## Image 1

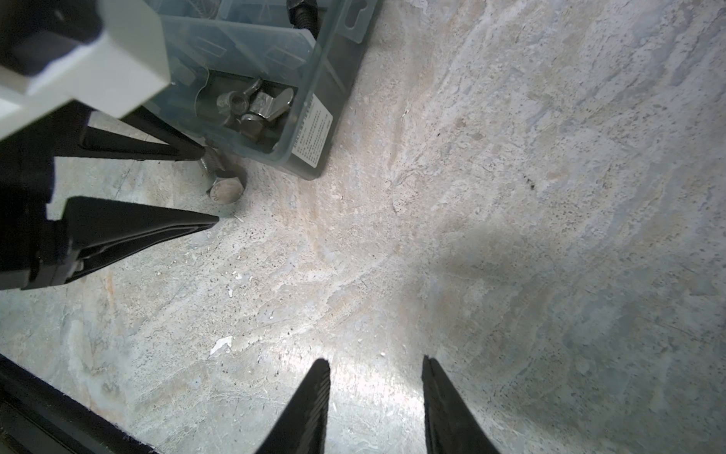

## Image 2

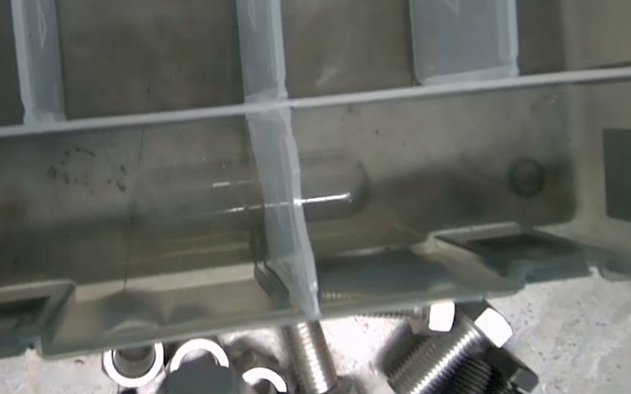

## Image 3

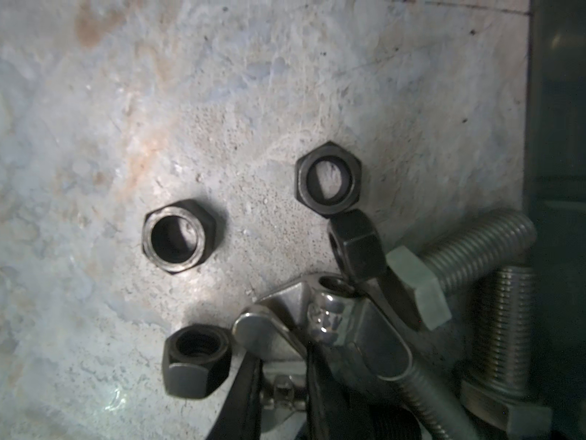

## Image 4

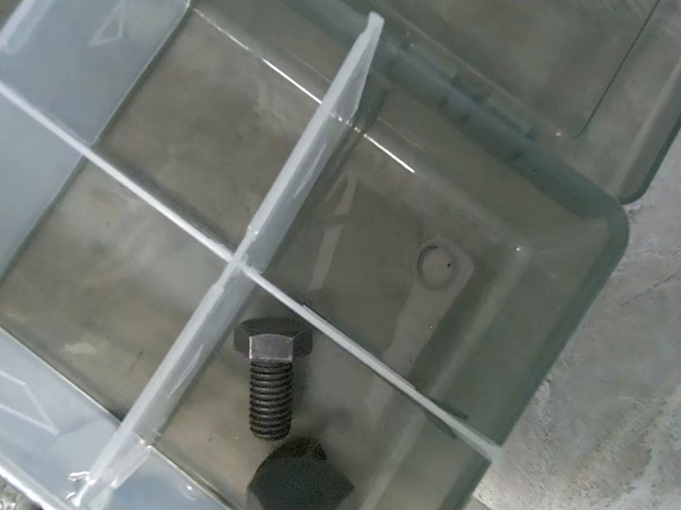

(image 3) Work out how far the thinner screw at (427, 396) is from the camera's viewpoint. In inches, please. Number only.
3.5
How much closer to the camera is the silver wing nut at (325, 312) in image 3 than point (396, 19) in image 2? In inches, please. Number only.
5.1
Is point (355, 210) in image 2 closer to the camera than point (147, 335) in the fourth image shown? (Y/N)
N
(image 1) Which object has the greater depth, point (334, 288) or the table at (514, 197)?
point (334, 288)
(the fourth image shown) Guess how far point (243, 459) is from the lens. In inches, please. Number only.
6.0
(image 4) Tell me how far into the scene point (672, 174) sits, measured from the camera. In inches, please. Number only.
7.1
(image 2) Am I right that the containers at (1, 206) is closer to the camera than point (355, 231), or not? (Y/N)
Y
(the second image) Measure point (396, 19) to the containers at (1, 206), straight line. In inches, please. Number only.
6.8
